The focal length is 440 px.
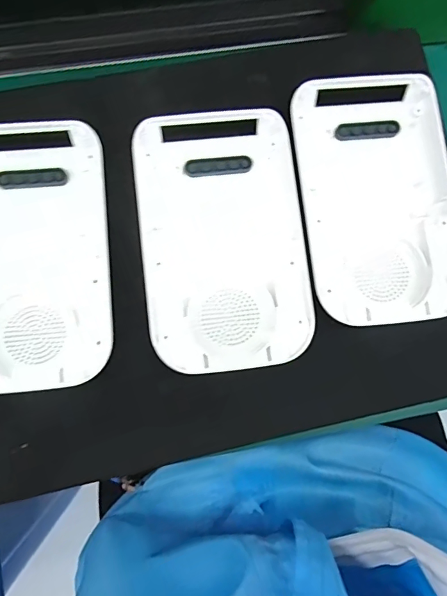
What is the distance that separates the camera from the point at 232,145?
0.946 ft

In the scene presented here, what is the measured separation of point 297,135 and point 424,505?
27.8 centimetres

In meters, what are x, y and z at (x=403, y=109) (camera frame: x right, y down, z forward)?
(0.122, -0.127, 0.299)

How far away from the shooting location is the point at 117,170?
10.63 inches

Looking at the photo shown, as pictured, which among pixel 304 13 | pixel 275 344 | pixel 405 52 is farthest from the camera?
pixel 304 13

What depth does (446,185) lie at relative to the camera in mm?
283

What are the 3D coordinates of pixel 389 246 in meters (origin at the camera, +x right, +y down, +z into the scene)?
(0.108, -0.034, 0.288)

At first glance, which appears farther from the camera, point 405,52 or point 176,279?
point 405,52

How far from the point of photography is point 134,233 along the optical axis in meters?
0.264

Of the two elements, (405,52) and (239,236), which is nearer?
(239,236)

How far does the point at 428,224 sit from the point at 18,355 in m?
0.267

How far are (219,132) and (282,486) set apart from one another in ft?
0.873

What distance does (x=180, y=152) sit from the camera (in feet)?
0.936

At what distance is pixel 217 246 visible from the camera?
276 millimetres

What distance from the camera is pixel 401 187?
288mm

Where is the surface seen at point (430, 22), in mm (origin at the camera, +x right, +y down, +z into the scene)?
(156, -208, 333)

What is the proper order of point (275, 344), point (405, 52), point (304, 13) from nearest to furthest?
point (275, 344)
point (405, 52)
point (304, 13)

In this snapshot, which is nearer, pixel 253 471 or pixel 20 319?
pixel 20 319

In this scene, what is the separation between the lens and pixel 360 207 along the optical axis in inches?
11.31

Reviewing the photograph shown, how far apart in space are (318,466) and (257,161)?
0.756 feet

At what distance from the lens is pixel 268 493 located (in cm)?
34.7

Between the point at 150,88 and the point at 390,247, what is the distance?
0.184 meters

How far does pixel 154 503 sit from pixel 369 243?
9.98 inches
